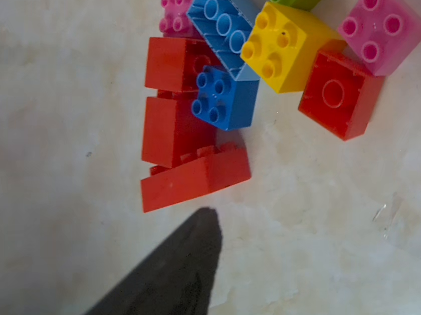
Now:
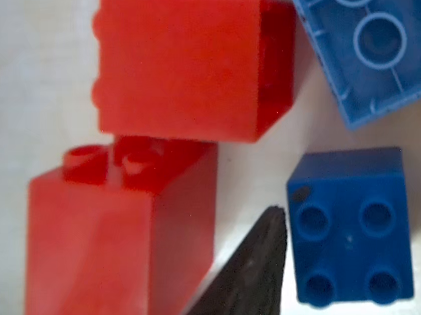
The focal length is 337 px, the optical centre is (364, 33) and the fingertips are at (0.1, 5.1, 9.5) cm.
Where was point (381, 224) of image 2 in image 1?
[220, 91]
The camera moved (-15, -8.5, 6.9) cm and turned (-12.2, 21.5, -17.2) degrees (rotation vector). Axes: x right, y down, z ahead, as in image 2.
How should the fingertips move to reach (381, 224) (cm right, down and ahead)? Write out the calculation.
Same point in image 1: (220, 91)
Lens distortion: small
With the camera's turn undone = (220, 91) rotated by (12.2, -21.5, 17.2) degrees = (30, -56)
Parallax in x = 30 - 381 = -351 px
Pixels from centre = 30 - 364 = -334 px
Depth = (focal length · move right - pixels from centre · move ahead) / parallax = (337 · (-15) - (-334) · 6.9) / (-351) = (-5055 - (-2304.6)) / (-351) = -2750.4 / (-351) = 7.8 cm
Right of the camera ≈ 0.4 cm
Down from the camera ≈ 4.2 cm
From the fingertips = (right, down, depth) - fingertips = (0.4, 4.2, 7.8) - (0.1, 5.1, 9.5) = (0.3, -0.9, -1.7) cm
Would the fingertips close on that exact spot? maybe
